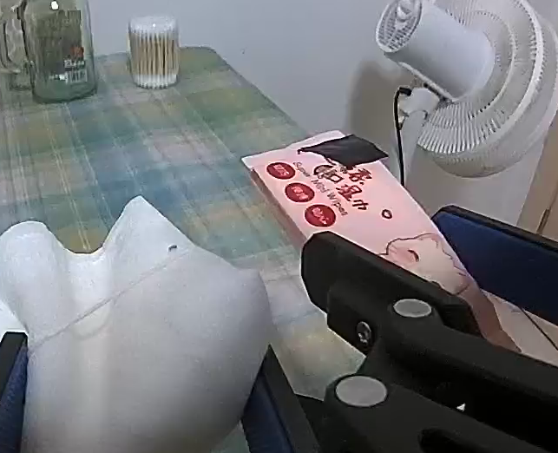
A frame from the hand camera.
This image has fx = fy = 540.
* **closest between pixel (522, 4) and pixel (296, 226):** pixel (296, 226)
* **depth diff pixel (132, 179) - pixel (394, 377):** 13 inches
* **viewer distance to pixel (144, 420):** 4 inches
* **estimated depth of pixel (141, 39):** 21 inches
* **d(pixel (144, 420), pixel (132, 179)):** 14 inches
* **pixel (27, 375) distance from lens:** 4 inches
